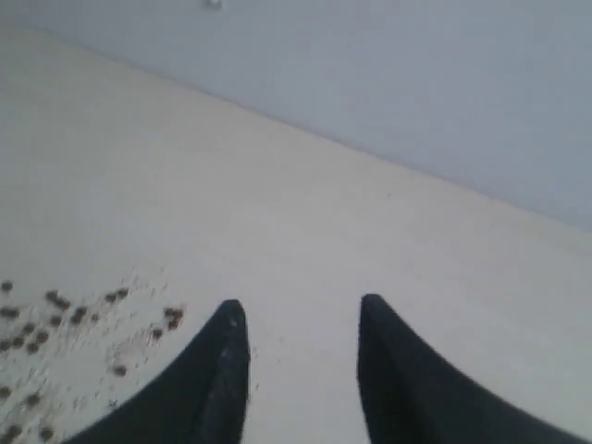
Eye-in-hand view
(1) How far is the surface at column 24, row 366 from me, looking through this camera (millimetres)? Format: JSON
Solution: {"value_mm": 349}
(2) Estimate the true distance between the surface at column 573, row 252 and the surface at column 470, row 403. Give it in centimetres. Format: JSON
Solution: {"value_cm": 49.2}
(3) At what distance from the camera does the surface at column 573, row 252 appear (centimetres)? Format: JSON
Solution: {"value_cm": 48.3}
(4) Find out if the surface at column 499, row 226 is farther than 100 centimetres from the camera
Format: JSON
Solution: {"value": false}
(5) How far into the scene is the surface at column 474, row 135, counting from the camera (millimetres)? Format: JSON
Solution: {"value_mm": 499}
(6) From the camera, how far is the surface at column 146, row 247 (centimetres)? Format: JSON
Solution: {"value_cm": 44.2}
